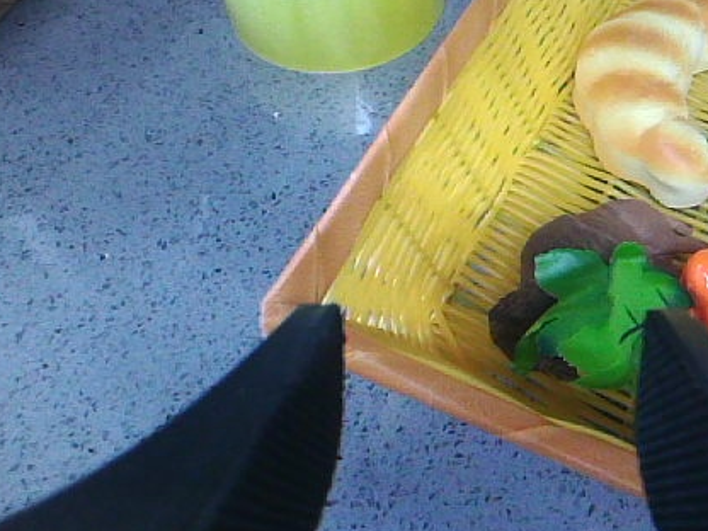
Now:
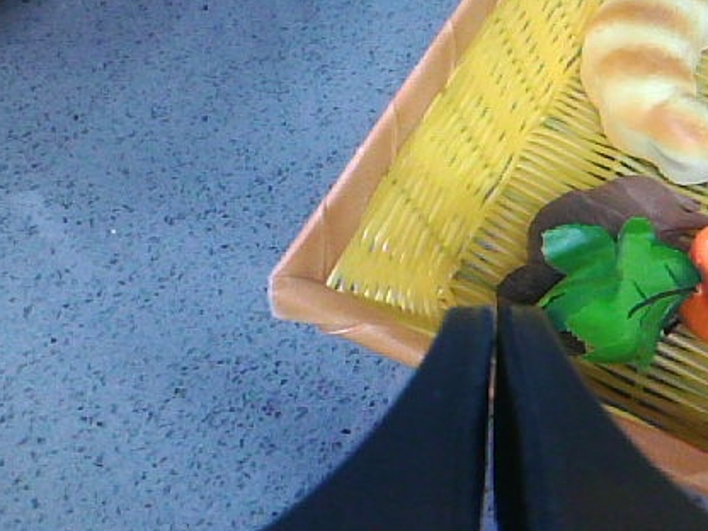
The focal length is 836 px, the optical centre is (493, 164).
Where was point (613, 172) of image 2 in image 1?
[606, 195]
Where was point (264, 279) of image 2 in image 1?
[256, 305]
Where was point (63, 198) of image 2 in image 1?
[57, 222]
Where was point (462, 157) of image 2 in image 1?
[455, 181]
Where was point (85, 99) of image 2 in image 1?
[80, 123]
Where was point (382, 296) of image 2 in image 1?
[374, 322]
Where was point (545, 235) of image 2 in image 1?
[538, 260]
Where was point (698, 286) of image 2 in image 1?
[690, 310]
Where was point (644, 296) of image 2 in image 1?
[635, 322]
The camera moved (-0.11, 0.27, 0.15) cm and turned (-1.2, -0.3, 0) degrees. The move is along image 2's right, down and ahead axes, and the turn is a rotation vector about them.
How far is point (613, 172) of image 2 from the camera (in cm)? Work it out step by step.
Match in image 1: (606, 195)
Lens distortion: small
Corrected for the turn = (606, 195) rotated by (1.2, 0.3, 0) degrees = (610, 177)
Shift in y = 177 - 172 = 5 px, too small to triangulate
Estimated depth ≈ 34.1 cm
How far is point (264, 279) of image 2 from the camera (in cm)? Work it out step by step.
Match in image 1: (256, 305)
Lens distortion: small
Corrected for the turn = (256, 305) rotated by (1.2, 0.3, 0) degrees = (261, 287)
Shift in y = 287 - 279 = 8 px, too small to triangulate
Estimated depth ≈ 32.4 cm
